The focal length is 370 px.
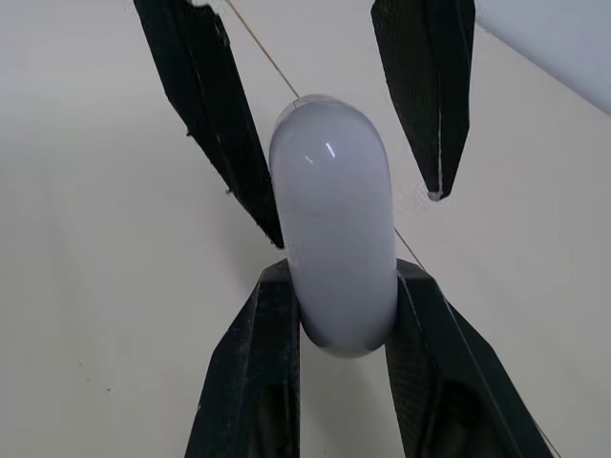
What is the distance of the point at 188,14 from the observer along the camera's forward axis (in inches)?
2.86

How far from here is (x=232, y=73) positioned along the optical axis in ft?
0.252

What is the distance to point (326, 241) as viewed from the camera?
6.6 cm

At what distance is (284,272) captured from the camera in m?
0.080

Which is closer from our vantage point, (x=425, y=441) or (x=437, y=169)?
(x=425, y=441)

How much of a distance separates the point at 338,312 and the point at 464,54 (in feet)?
0.201

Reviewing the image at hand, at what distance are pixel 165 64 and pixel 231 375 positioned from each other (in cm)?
6.3

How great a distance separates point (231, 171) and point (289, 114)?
17 mm

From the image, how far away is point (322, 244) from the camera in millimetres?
67

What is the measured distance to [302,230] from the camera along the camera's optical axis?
0.068 metres

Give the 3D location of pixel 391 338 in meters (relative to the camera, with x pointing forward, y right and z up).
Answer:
(0.077, 0.018, -0.022)

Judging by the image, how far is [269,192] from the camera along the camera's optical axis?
0.266 feet

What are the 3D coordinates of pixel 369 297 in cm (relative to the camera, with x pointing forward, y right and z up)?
(7.0, 1.2, -1.2)

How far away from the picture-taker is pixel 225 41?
0.077 m

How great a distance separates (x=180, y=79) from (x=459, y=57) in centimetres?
5.9

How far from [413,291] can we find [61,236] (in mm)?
208

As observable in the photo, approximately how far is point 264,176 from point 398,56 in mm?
48

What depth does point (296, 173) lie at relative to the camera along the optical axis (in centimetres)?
6.6

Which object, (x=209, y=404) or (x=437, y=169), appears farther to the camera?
(x=437, y=169)

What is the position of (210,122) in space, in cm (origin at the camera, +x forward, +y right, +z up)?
(7.5, -1.9, 2.2)
